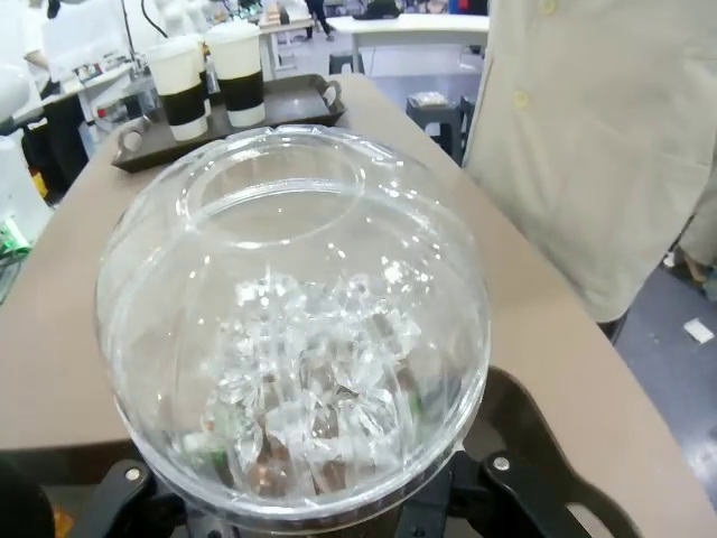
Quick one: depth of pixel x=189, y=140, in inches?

~22.4 in

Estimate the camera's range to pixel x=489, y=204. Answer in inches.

~15.4 in

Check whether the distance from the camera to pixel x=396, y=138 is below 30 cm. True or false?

false

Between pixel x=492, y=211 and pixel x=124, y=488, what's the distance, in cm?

~38.2 cm

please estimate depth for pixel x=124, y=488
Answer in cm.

~6.5 cm

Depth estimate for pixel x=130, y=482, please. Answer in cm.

~6.6 cm

